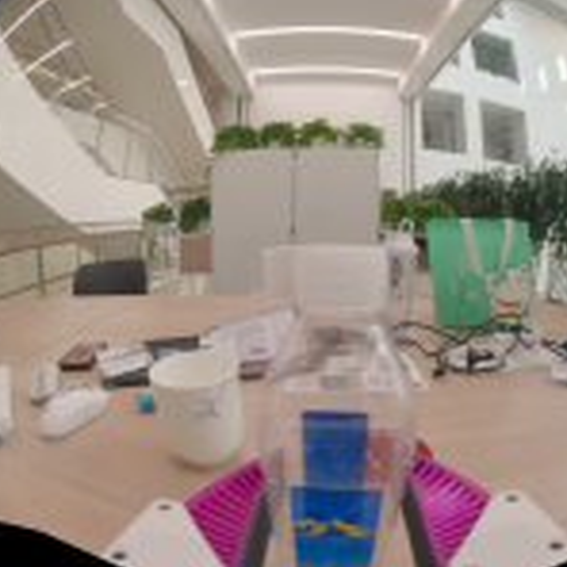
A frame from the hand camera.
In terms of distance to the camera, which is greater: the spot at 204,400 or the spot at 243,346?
The spot at 243,346, it's more distant.
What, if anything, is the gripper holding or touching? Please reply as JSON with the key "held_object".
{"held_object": "clear plastic bottle with a white cap and a blue label"}
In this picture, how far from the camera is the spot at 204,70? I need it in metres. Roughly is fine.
Maybe 6.7 m.
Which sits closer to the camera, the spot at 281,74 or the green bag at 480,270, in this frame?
The green bag at 480,270, by the look of it.
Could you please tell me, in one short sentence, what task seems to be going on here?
The gripper seems to be picking up or moving a clear plastic bottle at a cluttered table.
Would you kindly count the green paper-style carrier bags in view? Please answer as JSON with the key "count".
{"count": 1}
